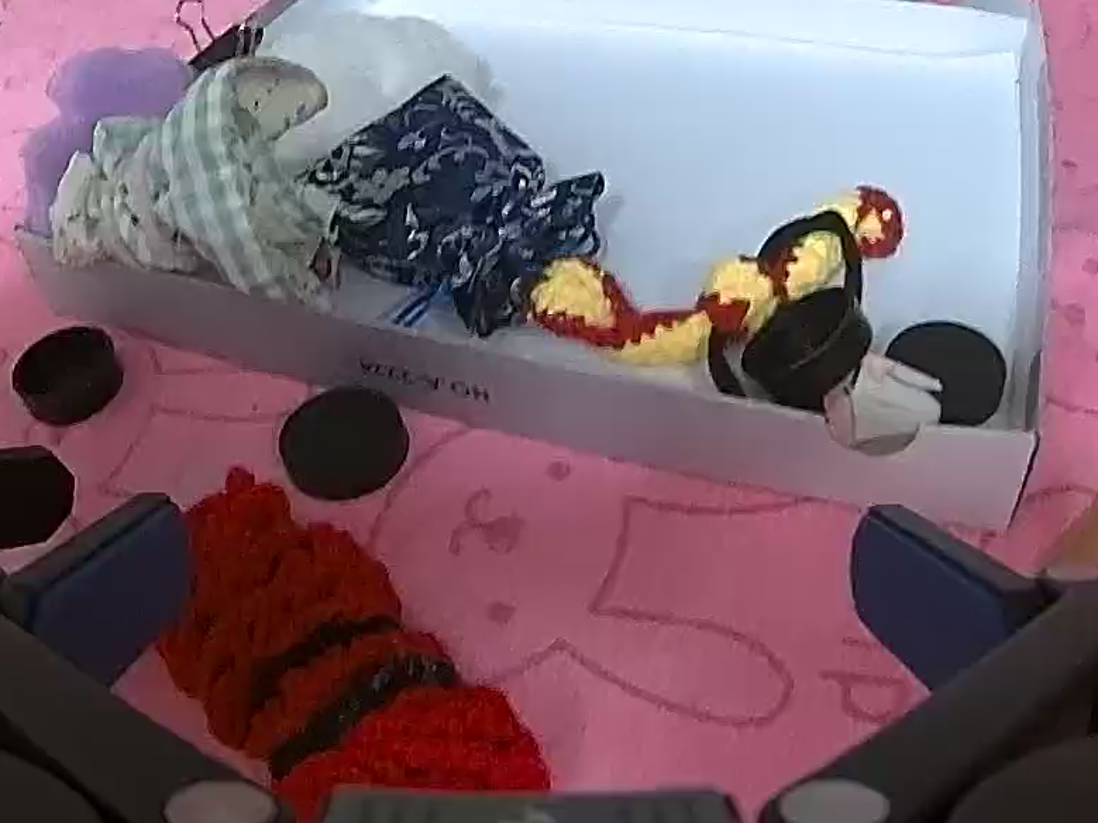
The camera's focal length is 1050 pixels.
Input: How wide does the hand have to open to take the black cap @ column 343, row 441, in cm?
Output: Just about 3 cm.
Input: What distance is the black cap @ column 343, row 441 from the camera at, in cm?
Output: Depth: 27 cm.
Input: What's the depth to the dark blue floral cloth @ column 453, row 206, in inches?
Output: 12 in or so.
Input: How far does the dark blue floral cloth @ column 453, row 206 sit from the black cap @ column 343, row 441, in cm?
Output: roughly 7 cm
